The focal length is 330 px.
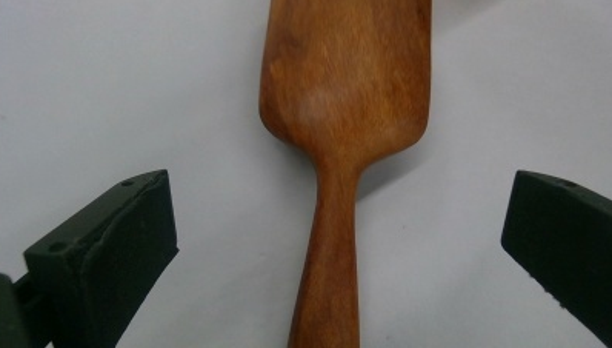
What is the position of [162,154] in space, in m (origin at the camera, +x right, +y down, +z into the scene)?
(-0.079, -0.011, 0.183)

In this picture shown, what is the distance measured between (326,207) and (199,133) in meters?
0.089

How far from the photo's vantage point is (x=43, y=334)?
0.056 m

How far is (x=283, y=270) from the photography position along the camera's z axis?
0.164m

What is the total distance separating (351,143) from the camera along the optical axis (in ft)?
0.493

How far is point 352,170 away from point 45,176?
0.538 ft

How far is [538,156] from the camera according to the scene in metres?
0.187

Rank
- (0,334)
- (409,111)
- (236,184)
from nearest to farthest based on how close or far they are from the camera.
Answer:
(0,334) → (409,111) → (236,184)

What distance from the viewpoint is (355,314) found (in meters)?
0.139

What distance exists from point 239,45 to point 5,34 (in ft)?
0.489

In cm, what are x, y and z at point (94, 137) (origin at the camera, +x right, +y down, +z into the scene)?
(-11.9, -2.0, 18.6)

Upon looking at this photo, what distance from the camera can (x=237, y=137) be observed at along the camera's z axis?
0.188 meters

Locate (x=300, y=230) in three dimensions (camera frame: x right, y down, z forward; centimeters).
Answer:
(-0.3, 2.9, 17.1)

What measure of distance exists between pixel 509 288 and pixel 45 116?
0.267 meters

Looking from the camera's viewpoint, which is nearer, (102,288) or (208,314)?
(102,288)

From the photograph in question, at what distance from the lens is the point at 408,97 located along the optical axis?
0.506ft

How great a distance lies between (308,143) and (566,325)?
0.150 meters

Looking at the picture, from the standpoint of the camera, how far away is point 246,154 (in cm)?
18.4

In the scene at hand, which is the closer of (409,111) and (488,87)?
(409,111)

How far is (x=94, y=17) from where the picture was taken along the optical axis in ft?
0.708

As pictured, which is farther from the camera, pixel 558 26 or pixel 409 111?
pixel 558 26

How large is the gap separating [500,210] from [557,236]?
0.352 feet

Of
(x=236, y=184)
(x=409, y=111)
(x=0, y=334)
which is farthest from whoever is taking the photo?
(x=236, y=184)
